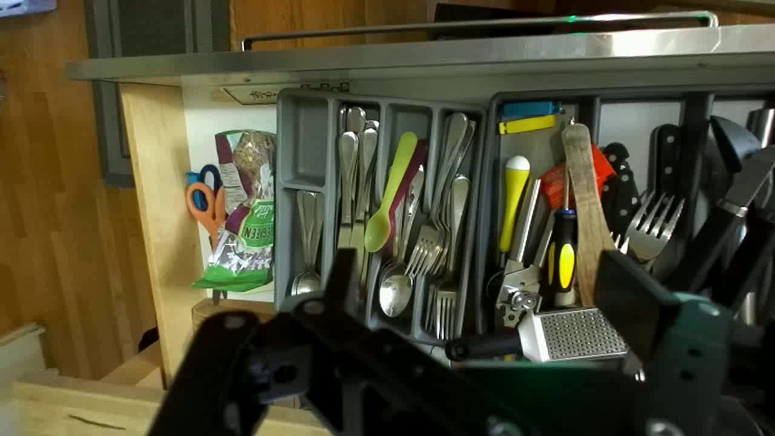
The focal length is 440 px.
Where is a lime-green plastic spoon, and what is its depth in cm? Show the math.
Position in the image: (378, 227)
Endpoints: (372, 252), (406, 132)
Size in pixels = sqrt((406 - 372)^2 + (252 - 132)^2) = 125 px
True size: about 15.8 cm
Distance from the camera = focal length * true size / size in pixels = 440 * 15.8 / 125 = 55.6 cm
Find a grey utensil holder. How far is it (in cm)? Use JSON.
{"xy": [307, 108], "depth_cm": 56.6}
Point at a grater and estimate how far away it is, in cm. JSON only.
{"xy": [563, 335], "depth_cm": 51.7}
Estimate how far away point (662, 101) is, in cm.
47.9
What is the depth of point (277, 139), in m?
0.56
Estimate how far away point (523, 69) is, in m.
0.43
